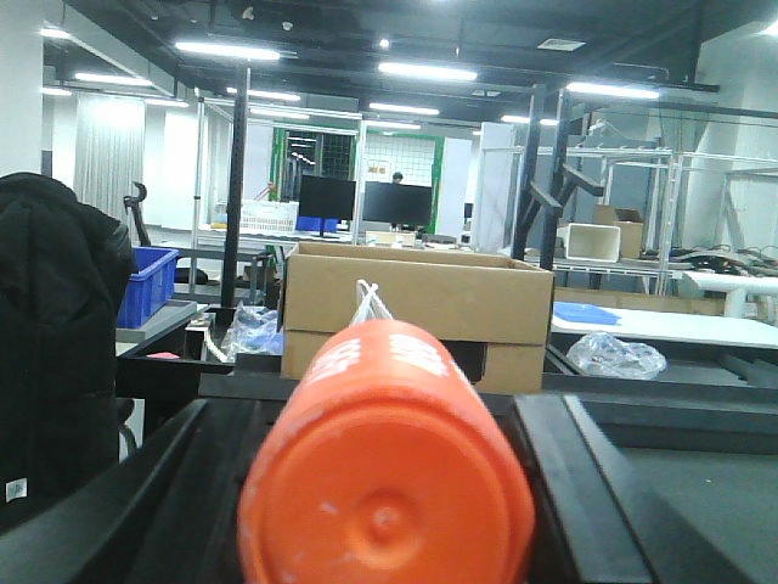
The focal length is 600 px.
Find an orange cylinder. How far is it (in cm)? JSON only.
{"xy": [389, 488], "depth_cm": 8.0}
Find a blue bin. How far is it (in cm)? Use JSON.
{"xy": [145, 286], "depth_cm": 143.0}
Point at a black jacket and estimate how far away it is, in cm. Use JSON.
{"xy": [56, 341], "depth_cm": 94.1}
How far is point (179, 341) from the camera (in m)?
1.511
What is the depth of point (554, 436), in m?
0.090
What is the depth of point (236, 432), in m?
0.095
